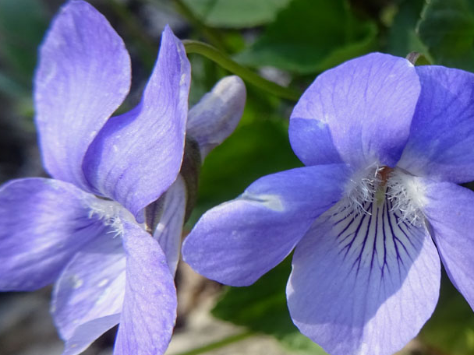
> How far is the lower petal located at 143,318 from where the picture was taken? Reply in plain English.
52 mm from the camera.
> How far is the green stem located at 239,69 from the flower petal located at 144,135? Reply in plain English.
Around 13 mm.
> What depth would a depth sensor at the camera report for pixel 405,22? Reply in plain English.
It's about 76 mm away.
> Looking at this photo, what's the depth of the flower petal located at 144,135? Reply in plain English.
The flower petal located at 144,135 sits about 55 mm away.
